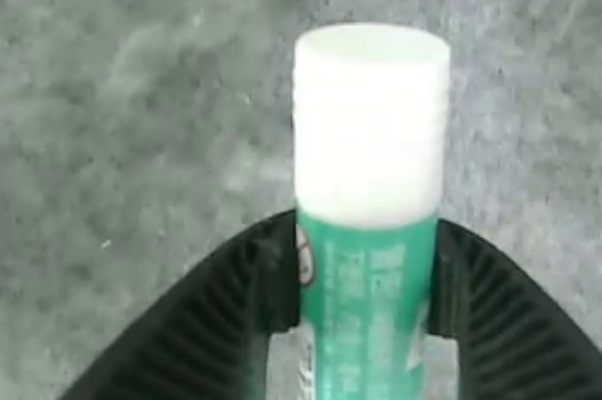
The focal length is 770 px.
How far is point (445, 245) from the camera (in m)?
0.128
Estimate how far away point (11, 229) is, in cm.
21.5
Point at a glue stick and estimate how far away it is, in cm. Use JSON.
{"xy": [370, 81], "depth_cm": 11.1}
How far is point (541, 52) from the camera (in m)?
0.195
